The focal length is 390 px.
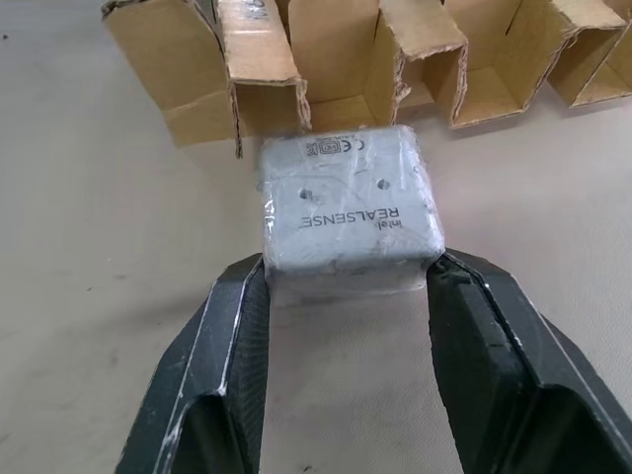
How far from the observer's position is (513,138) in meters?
0.137

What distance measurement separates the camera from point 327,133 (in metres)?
0.103

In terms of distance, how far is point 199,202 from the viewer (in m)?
0.125

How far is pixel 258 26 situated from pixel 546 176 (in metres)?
0.104

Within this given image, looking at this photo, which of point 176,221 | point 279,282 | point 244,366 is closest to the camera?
point 244,366

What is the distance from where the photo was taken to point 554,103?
147mm

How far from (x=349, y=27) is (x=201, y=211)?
0.073 m

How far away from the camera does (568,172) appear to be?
0.130m

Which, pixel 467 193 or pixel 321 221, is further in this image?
pixel 467 193

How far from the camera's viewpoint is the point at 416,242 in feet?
0.280

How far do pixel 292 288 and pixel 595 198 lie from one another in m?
0.104

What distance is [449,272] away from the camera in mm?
81

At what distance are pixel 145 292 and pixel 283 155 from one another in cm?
5.7

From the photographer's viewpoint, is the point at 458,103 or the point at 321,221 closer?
the point at 321,221

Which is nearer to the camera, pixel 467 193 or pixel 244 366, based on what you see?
pixel 244 366

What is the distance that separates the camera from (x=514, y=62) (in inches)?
5.18

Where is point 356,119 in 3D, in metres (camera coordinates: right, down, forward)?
(0.015, -0.039, 0.135)

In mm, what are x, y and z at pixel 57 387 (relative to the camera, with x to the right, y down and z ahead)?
(-67, 40, 101)

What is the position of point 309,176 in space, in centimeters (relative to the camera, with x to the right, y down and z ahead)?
(-0.1, -1.4, 9.6)

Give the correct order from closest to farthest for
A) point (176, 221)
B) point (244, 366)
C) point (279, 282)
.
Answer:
point (244, 366) < point (279, 282) < point (176, 221)

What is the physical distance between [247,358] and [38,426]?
0.069 meters

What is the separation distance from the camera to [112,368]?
0.103m

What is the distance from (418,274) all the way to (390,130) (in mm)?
38
